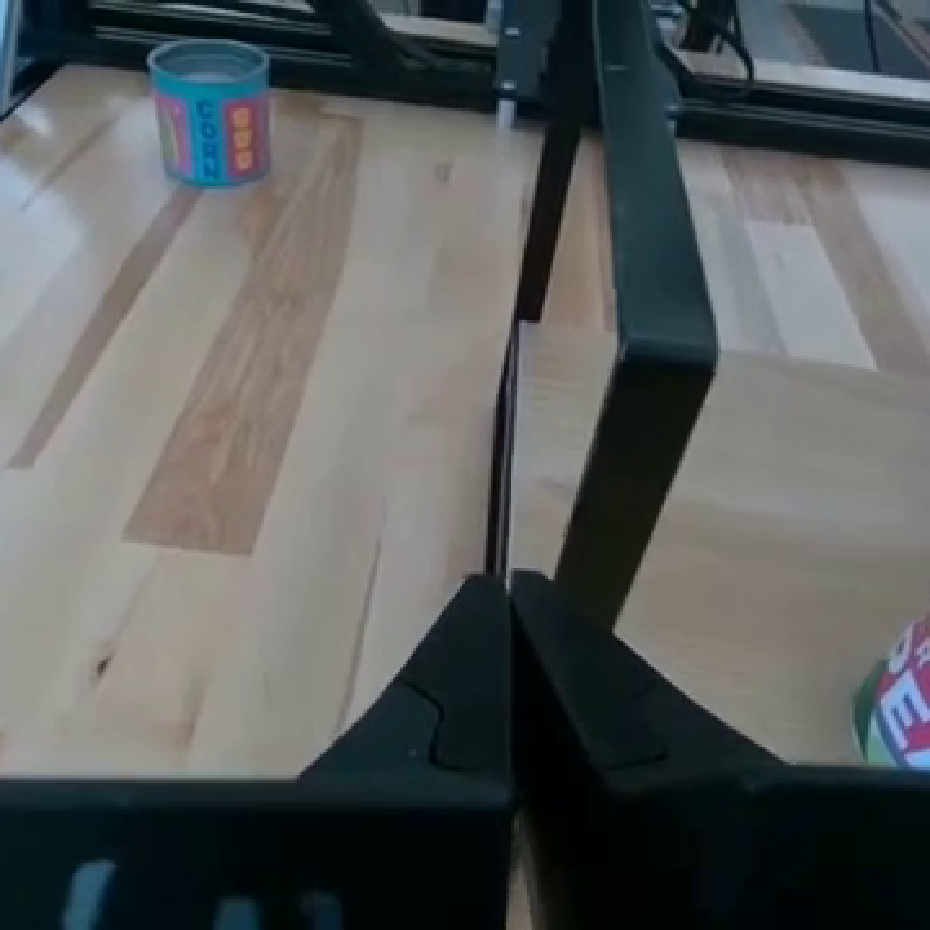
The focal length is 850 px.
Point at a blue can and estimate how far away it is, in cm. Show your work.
Position in the image: (210, 109)
Edge pixels: (156, 113), (269, 113)
Apparent size = 269 − 156 = 113 px
Real size ≈ 6.1 cm
Depth = focal length × real size / apparent size = 850 × 6.1 / 113 = 45.9 cm
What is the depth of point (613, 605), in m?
0.116
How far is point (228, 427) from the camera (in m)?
0.339
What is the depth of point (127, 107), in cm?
54.4
